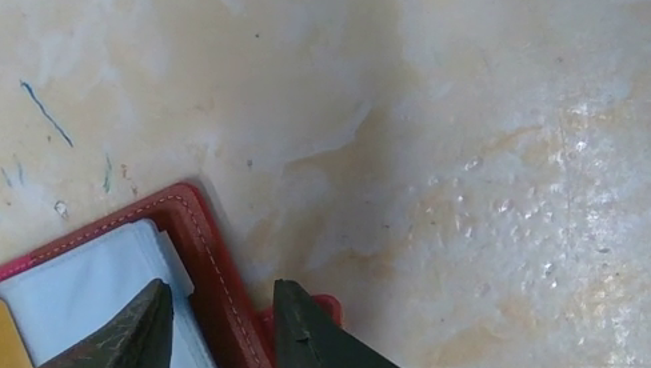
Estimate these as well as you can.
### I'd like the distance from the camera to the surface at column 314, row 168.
14.9 centimetres, roughly.

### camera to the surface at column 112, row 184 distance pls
Its depth is about 15.9 centimetres.

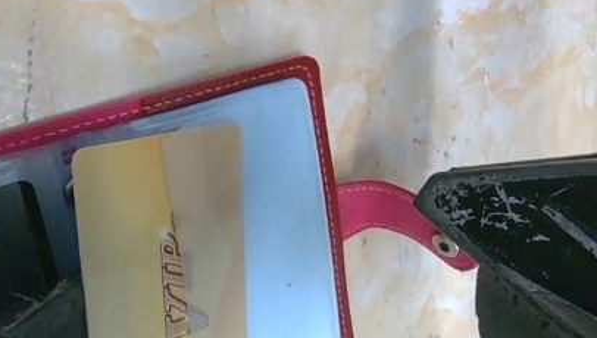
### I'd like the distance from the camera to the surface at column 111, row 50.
14.9 centimetres, roughly.

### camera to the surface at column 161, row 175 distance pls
Its depth is about 14.1 centimetres.

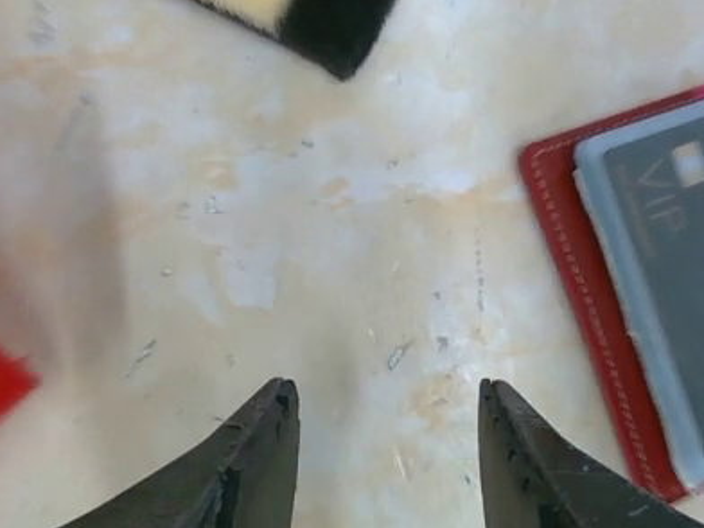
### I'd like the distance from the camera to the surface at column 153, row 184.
18.9 centimetres, roughly.

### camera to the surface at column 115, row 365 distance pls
Its depth is about 18.3 centimetres.

